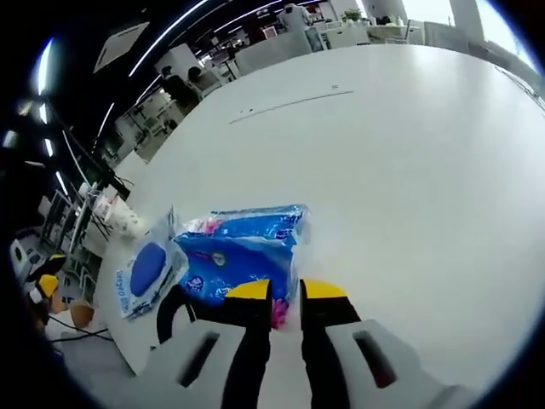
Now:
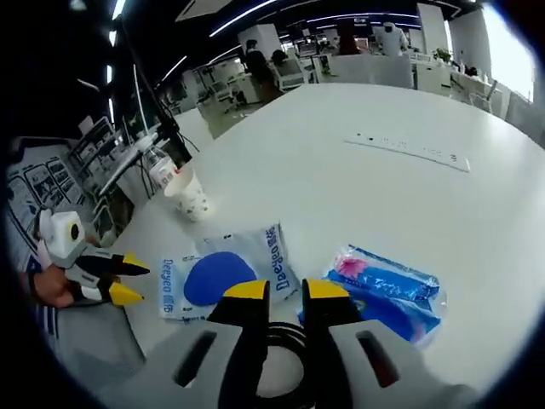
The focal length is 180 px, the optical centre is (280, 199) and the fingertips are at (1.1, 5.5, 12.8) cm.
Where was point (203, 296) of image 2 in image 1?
[141, 286]
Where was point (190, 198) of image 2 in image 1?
[120, 216]
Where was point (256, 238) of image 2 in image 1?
[163, 223]
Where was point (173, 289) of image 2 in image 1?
[126, 292]
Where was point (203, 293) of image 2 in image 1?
[140, 283]
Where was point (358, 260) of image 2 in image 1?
[218, 220]
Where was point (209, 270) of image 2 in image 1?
[141, 263]
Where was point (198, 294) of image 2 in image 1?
[138, 286]
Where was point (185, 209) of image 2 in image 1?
[121, 227]
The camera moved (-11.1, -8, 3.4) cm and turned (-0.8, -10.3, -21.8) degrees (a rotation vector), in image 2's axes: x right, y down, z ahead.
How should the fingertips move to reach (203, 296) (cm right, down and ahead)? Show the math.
Match in image 1: (141, 286)
Lens distortion: too large to triangulate
Depth ≈ 19.5 cm
Right of the camera ≈ -10.1 cm
Down from the camera ≈ 12.8 cm
From the fingertips = (right, down, depth) - fingertips = (-10.1, 12.8, 19.5) - (1.1, 5.5, 12.8) = (-11.2, 7.3, 6.7) cm
Would closing now pinch that exact spot? no
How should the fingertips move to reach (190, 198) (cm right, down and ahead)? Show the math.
Match in image 1: (120, 216)
Lens distortion: too large to triangulate
Depth ≈ 26.6 cm
Right of the camera ≈ -14.7 cm
Down from the camera ≈ -0.2 cm
From the fingertips = (right, down, depth) - fingertips = (-14.7, -0.2, 26.6) - (1.1, 5.5, 12.8) = (-15.8, -5.7, 13.8) cm
Would closing now pinch that exact spot? no
